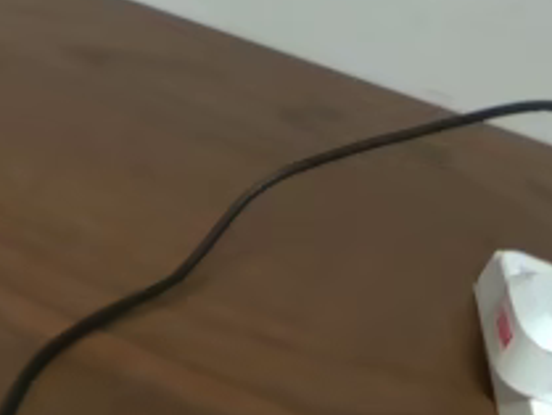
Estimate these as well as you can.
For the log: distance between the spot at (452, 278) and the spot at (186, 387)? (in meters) 0.173 m
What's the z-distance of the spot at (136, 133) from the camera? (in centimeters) 46.2 cm
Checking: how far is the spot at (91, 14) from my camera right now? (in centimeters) 56.6 cm
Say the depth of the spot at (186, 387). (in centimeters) 33.1 cm
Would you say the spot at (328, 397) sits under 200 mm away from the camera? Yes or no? No
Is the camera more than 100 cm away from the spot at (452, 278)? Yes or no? No
